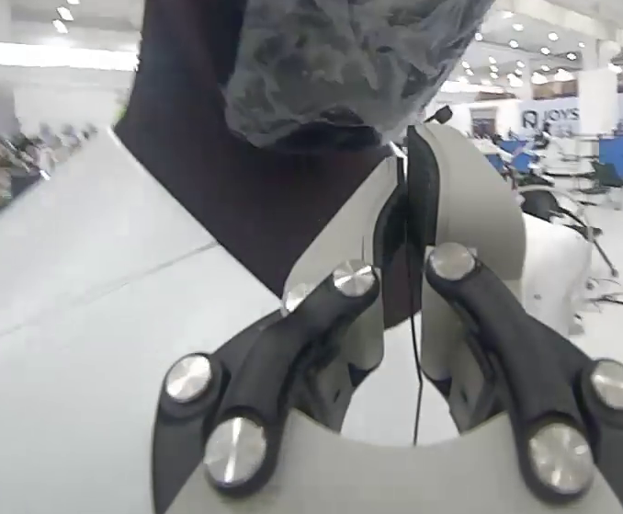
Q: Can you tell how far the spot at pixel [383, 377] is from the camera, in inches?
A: Maybe 7.7in.
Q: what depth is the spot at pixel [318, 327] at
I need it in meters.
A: Roughly 0.083m.
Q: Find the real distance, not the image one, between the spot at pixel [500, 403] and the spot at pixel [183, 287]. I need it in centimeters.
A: roughly 13.1cm
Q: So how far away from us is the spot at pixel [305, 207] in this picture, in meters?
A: The camera is 0.200m from the spot at pixel [305, 207].
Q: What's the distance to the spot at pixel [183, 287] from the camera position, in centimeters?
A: It's about 17.8cm away.
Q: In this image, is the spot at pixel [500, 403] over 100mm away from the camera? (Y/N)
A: N.
